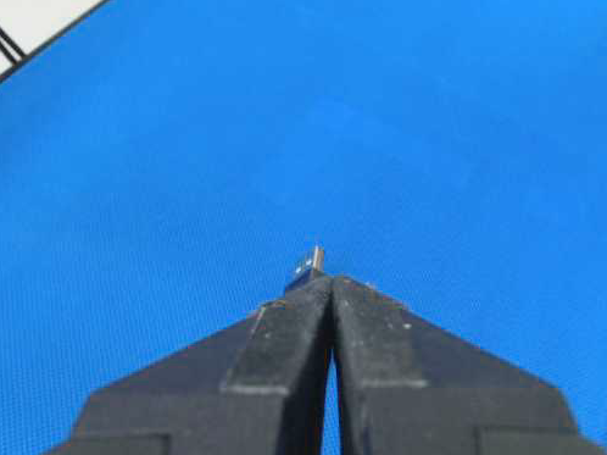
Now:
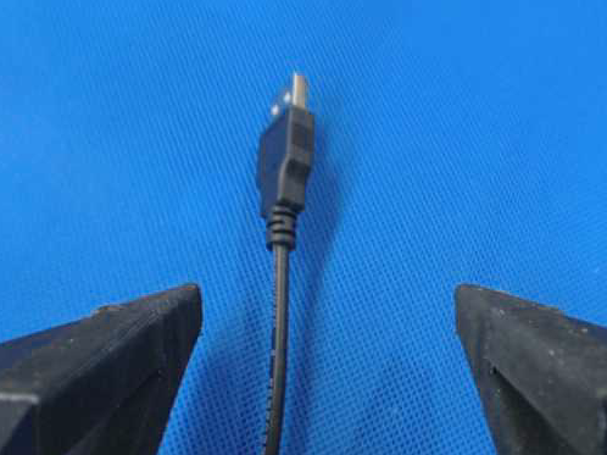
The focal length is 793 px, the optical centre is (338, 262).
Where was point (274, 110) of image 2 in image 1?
[298, 270]
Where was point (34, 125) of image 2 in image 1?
[121, 259]
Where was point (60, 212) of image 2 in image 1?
[134, 324]
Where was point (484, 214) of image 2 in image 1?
hidden
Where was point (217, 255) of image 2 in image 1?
hidden
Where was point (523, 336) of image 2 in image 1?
on the gripper
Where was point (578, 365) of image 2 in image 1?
on the gripper
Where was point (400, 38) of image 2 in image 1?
[395, 230]
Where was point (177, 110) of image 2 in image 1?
[226, 261]
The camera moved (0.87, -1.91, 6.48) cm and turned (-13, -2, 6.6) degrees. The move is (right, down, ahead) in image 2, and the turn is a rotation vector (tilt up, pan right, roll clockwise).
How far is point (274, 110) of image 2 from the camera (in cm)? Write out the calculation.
Match in image 1: (298, 270)
Lens distortion: small
Corrected for the turn = (298, 270) rotated by (13, 2, -6.6) degrees = (316, 91)
Parallax in x = 316 - 274 = 42 px
Pixels from centre = 316 - 338 = -22 px
Depth = (focal length * move right - pixels from centre * move ahead) / parallax = (793 * 0.87 - (-22) * 6.48) / 42 = (689.91 - (-142.56)) / 42 = 832.47 / 42 = 19.8 cm
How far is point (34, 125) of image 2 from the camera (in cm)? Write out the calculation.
Match in image 1: (121, 259)
Lens distortion: small
Corrected for the turn = (121, 259) rotated by (13, 2, -6.6) degrees = (136, 101)
Parallax in x = 136 - 34 = 102 px
Pixels from centre = 136 - 338 = -202 px
Depth = (focal length * move right - pixels from centre * move ahead) / parallax = (793 * 0.87 - (-202) * 6.48) / 102 = (689.91 - (-1308.96)) / 102 = 1998.87 / 102 = 19.6 cm
